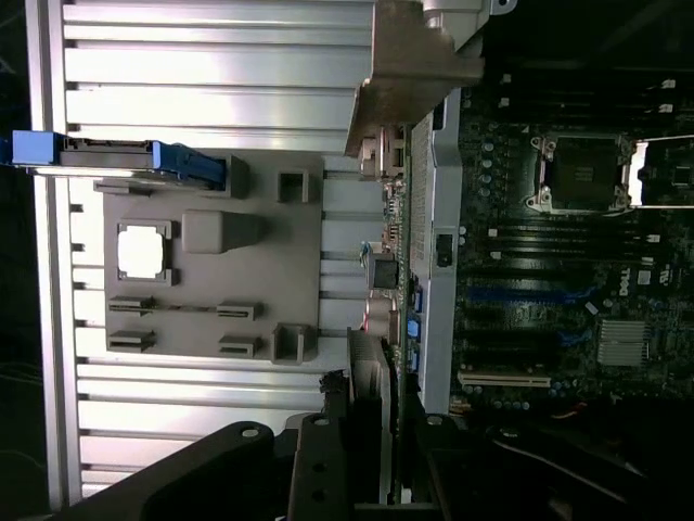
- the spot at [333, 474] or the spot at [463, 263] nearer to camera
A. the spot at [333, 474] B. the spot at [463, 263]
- A
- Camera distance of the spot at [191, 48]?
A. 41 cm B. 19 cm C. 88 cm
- A
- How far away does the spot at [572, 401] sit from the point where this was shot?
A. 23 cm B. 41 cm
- B
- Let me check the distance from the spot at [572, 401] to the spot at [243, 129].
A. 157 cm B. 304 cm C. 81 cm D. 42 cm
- D
